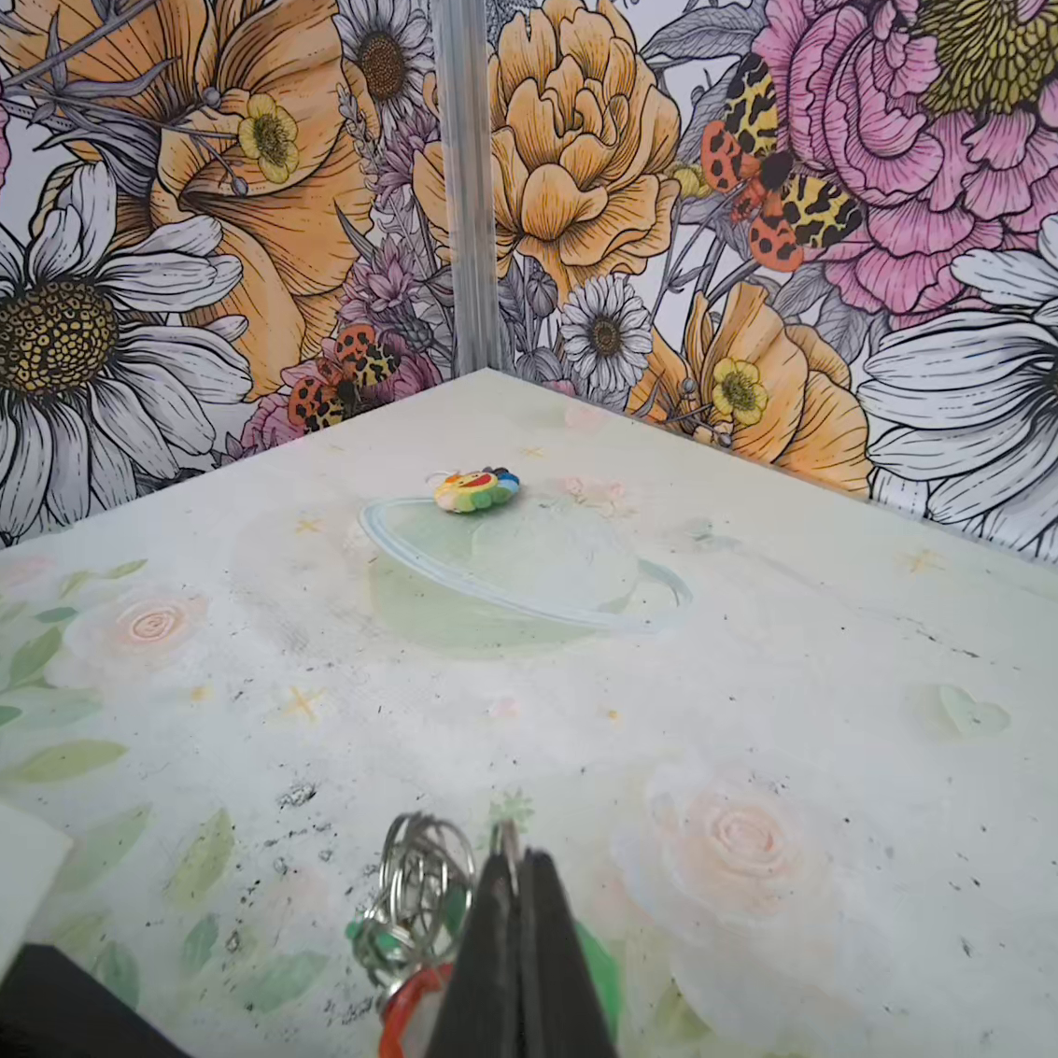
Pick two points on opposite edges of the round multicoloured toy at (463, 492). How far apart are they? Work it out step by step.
True size ≈ 7.2 cm
Edge pixels: (433, 498), (519, 483)
Size in pixels = sqrt((519 - 433)^2 + (498 - 483)^2) = 87 px
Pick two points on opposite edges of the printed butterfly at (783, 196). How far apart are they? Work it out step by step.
True size ≈ 13.6 cm
Edge pixels: (725, 109), (819, 249)
Size in pixels = sqrt((819 - 725)^2 + (249 - 109)^2) = 169 px
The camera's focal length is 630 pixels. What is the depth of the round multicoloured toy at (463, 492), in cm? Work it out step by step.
Depth = focal length * true size / size in pixels = 630 * 7.2 / 87 = 52.1 cm
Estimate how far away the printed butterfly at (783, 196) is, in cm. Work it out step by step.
Depth = focal length * true size / size in pixels = 630 * 13.6 / 169 = 50.7 cm
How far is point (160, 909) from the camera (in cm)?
27.3
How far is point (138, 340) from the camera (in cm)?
56.6
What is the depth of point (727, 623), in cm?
40.7
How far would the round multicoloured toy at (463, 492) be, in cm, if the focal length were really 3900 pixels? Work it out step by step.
Depth = focal length * true size / size in pixels = 3900 * 7.2 / 87 = 322.8 cm
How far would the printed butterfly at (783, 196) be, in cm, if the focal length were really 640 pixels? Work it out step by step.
Depth = focal length * true size / size in pixels = 640 * 13.6 / 169 = 51.5 cm
